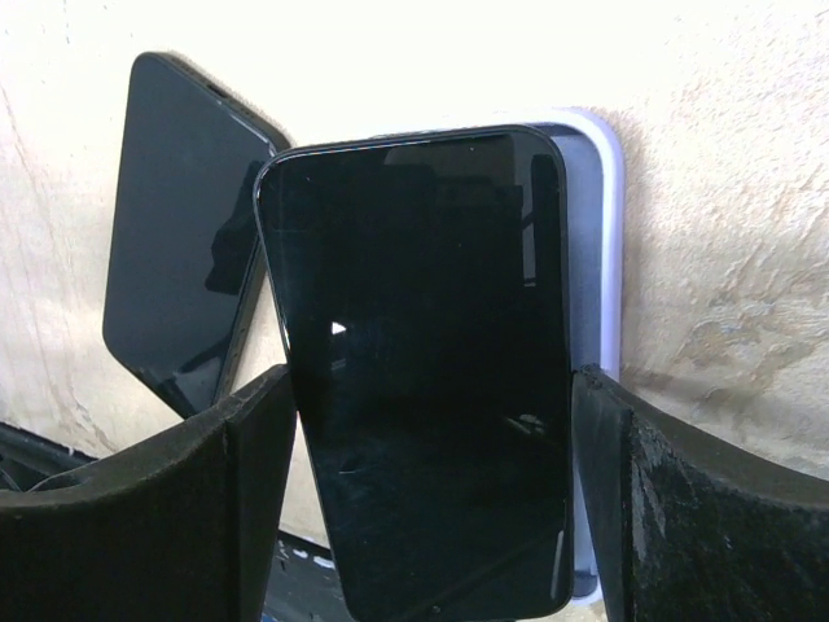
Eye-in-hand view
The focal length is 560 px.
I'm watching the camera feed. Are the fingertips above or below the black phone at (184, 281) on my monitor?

In the camera image, the fingertips are below the black phone at (184, 281).

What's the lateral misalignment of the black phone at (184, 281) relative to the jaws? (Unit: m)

That's 0.099 m to the left.

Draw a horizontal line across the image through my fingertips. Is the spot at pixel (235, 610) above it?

No.

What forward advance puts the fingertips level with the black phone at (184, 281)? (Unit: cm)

That'd be 6.7 cm.

